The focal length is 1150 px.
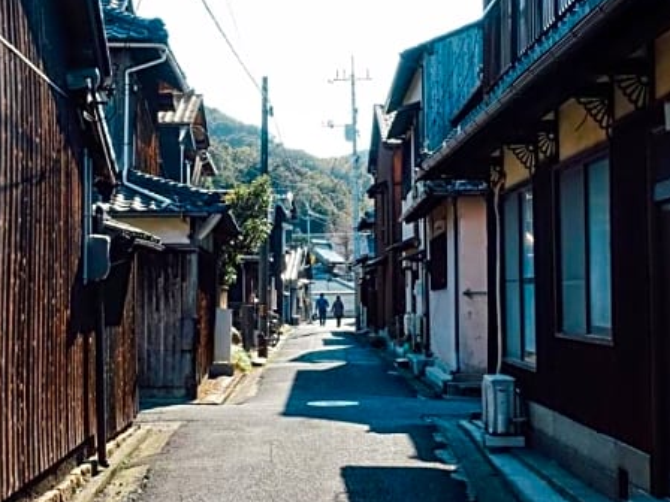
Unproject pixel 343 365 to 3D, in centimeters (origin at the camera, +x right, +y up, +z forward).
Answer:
(21, -298, 3009)

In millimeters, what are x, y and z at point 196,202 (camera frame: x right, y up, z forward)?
(-2332, 820, 19244)

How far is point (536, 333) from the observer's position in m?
12.3

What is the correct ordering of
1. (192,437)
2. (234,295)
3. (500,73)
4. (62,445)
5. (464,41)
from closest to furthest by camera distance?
(62,445), (500,73), (192,437), (464,41), (234,295)

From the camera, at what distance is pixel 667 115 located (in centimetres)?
773

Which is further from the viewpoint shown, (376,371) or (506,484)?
(376,371)

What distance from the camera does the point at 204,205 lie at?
1911cm

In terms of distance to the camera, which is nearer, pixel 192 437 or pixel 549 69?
pixel 549 69

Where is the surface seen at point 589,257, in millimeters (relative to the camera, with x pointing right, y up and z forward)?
(2254, -57, 10207)

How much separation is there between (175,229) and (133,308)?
503 centimetres

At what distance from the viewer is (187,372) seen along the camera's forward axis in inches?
745

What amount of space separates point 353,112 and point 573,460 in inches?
1949

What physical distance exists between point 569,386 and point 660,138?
10.9ft

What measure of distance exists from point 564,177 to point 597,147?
1.23 meters

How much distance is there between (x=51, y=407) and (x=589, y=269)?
189 inches

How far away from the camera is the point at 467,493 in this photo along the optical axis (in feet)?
35.2

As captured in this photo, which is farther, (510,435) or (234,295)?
(234,295)

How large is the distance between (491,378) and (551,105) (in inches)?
156

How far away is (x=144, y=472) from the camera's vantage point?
11738 millimetres

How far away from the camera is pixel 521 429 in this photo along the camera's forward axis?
12516mm

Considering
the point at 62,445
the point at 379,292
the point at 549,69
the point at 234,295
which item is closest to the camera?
the point at 549,69

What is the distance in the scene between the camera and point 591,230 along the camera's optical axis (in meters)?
10.2

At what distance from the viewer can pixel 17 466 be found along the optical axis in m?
8.28
